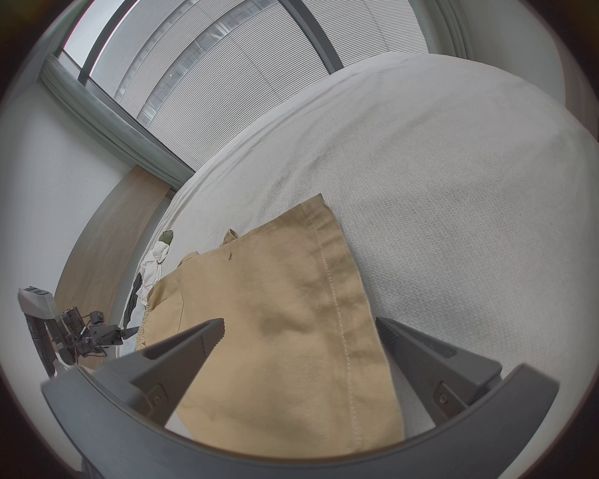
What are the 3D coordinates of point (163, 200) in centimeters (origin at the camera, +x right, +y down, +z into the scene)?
(-120.5, -34.8, 114.7)

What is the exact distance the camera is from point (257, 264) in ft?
0.503

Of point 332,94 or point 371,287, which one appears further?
point 332,94

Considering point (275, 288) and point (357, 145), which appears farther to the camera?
point (357, 145)

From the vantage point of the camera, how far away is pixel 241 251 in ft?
0.576

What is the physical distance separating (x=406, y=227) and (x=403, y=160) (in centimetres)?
8.1

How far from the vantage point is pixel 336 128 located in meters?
0.242

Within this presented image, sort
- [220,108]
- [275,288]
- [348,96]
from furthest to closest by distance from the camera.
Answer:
[220,108], [348,96], [275,288]

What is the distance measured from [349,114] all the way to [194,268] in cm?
37.4

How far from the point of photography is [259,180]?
0.293 metres

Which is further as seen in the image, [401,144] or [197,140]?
[197,140]

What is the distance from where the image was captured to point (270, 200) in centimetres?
23.1

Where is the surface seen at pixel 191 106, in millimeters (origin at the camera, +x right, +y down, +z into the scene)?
(-764, -947, 799)

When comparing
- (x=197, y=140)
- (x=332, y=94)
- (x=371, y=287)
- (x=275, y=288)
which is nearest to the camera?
(x=371, y=287)

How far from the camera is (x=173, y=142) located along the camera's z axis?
98.0 cm

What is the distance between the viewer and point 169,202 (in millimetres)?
1215

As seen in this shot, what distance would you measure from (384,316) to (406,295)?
19mm

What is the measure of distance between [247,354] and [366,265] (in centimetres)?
11.9

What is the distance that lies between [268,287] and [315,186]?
0.418 ft

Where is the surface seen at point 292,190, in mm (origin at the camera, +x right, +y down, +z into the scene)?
(-9, -67, 212)

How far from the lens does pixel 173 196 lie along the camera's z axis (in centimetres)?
121.9

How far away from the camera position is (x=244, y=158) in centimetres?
44.2

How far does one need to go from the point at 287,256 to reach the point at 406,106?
29.3 centimetres
